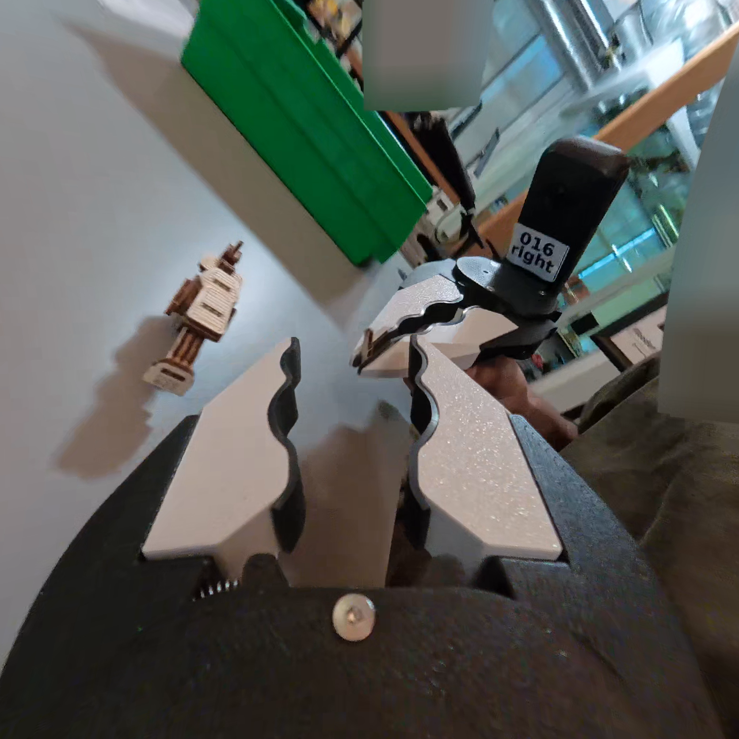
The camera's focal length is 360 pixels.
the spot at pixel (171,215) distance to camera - 0.222 m.
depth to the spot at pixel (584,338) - 4.097 m.
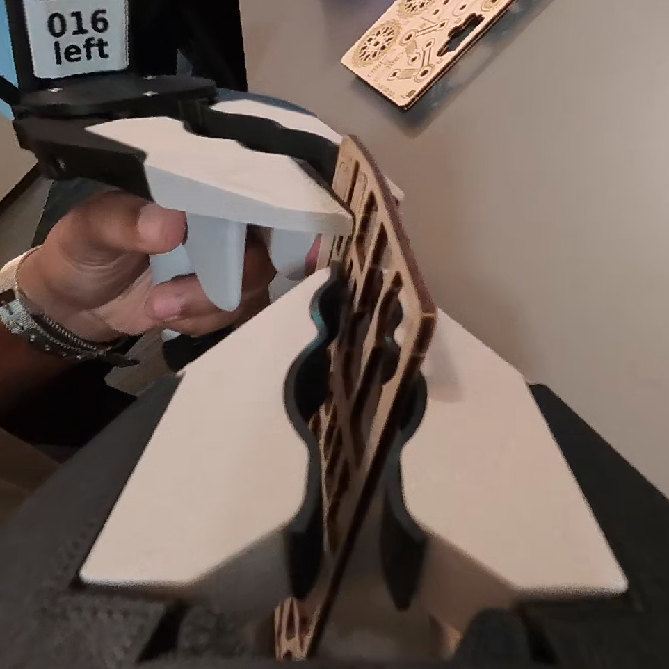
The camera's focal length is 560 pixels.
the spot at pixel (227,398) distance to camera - 0.091 m.
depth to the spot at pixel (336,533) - 0.121 m.
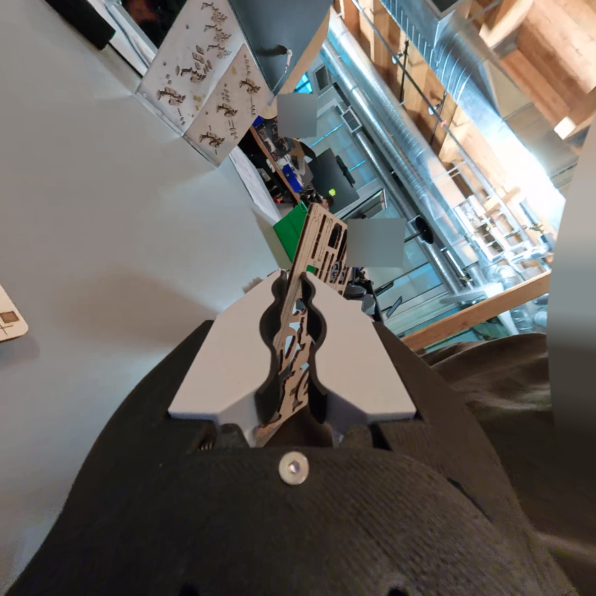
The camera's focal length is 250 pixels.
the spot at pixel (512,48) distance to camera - 2.668 m.
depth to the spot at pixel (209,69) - 0.361 m.
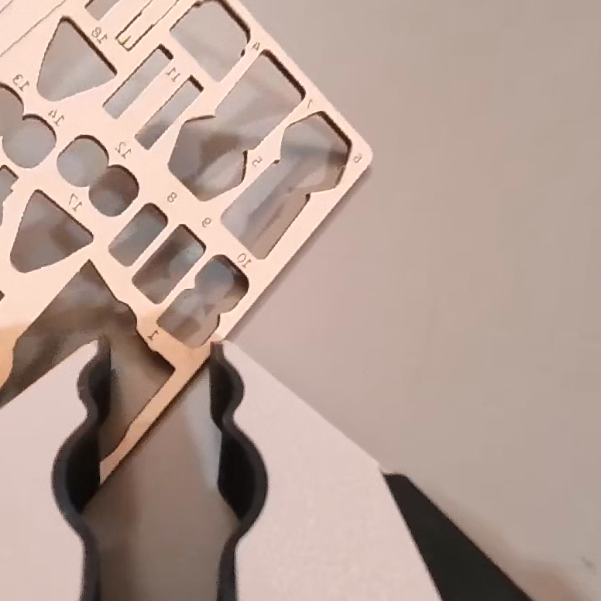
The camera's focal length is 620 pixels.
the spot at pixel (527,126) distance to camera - 0.193 m.
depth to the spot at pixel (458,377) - 0.160 m.
